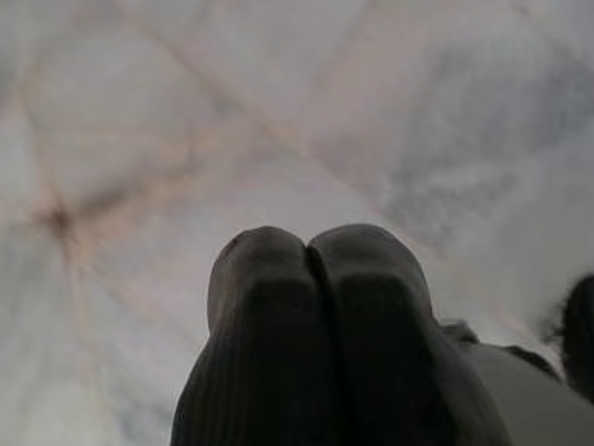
Operator: The spot at pixel (x=67, y=281) is how far from the spot at pixel (x=522, y=162)? Answer in metres.
Robot: 0.49 m
Operator: So how far is the spot at pixel (x=426, y=168) from the spot at pixel (x=45, y=334)? Answer in metres.
Robot: 0.44 m
Operator: does the spot at pixel (x=372, y=184) sit further than 1 m away from the lens
Robot: no
Operator: What is the distance between the camera and the spot at pixel (x=522, y=162)? Answer in metres.
Robot: 0.63 m
Operator: What's the distance to the spot at pixel (x=67, y=281) from the camera position? Answer in metres.
Robot: 0.65 m
Operator: How far would I have to move to get from the spot at pixel (x=372, y=184) to the spot at pixel (x=468, y=239) in a straight line? Answer in metres.
Robot: 0.11 m
Operator: The spot at pixel (x=426, y=168) is how far from the camera? Answer in metres.
Robot: 0.64 m
